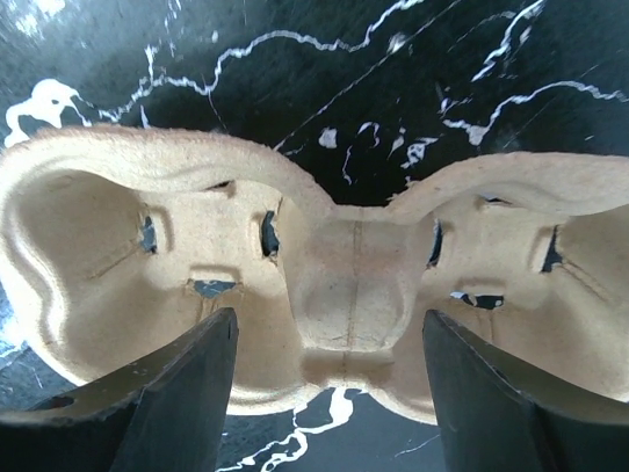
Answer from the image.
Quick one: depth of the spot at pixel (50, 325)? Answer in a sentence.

The spot at pixel (50, 325) lies at roughly 14.7 cm from the camera.

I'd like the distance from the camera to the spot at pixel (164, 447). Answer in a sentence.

From where the picture was taken, the spot at pixel (164, 447) is about 8.5 cm away.

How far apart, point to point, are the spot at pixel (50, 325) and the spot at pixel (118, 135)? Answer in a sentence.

The actual distance between the spot at pixel (50, 325) and the spot at pixel (118, 135) is close to 7.3 cm.

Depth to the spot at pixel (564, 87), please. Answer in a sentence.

The scene depth at the spot at pixel (564, 87) is 14.1 cm.

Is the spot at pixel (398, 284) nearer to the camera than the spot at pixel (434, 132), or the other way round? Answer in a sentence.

Of the spot at pixel (434, 132) and the spot at pixel (398, 284), the lower depth value goes to the spot at pixel (398, 284).

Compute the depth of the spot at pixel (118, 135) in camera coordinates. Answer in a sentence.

The camera is separated from the spot at pixel (118, 135) by 11.3 cm.

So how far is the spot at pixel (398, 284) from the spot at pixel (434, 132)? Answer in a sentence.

The distance from the spot at pixel (398, 284) to the spot at pixel (434, 132) is 5.5 cm.

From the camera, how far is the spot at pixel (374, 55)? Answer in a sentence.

The estimated depth of the spot at pixel (374, 55) from the camera is 14.0 cm.

